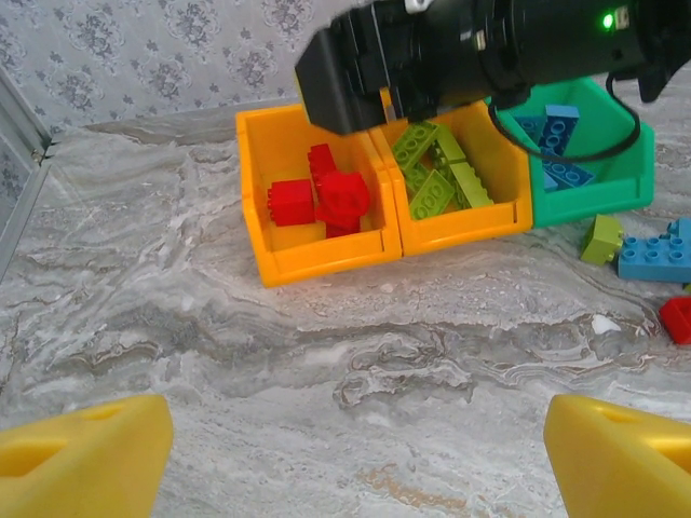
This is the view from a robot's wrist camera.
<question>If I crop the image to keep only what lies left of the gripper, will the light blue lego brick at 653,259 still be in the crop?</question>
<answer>no</answer>
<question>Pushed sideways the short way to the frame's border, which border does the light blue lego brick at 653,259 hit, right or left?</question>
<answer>right</answer>
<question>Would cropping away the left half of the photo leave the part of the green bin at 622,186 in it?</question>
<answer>yes</answer>
